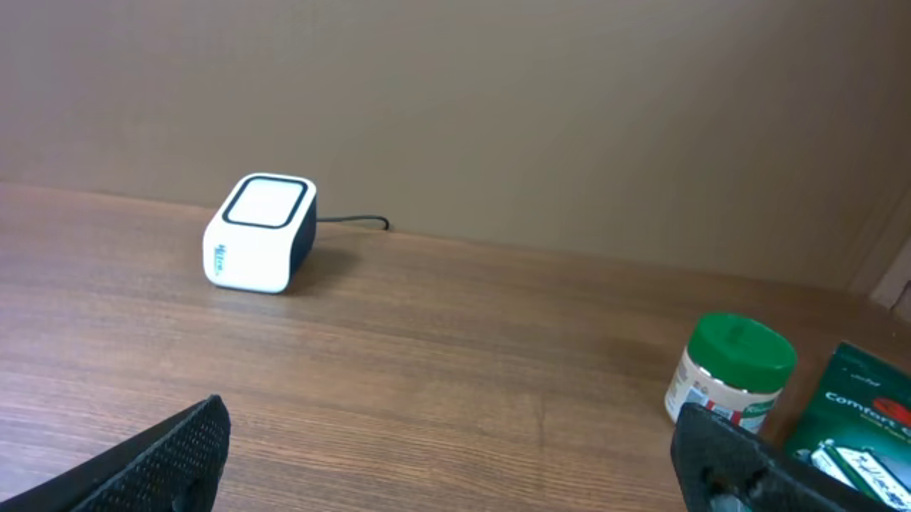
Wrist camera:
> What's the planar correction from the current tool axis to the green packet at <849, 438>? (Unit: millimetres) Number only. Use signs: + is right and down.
(+284, +185)
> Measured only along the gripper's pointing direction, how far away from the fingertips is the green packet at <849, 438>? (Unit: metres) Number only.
0.174
